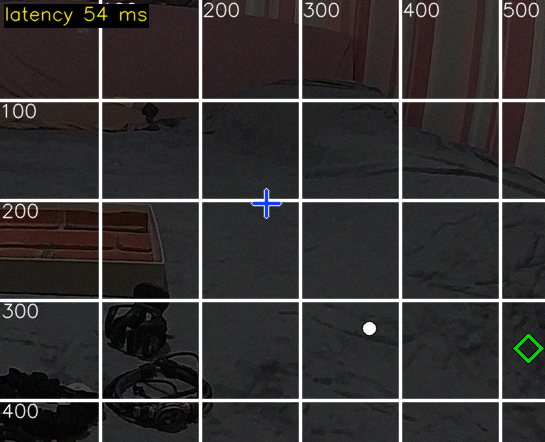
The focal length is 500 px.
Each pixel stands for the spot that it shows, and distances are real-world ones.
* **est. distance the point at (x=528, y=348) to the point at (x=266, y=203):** 54.9 cm
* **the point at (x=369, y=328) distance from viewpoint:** 46.6 cm
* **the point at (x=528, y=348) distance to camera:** 45.5 cm
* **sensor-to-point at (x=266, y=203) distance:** 90.6 cm
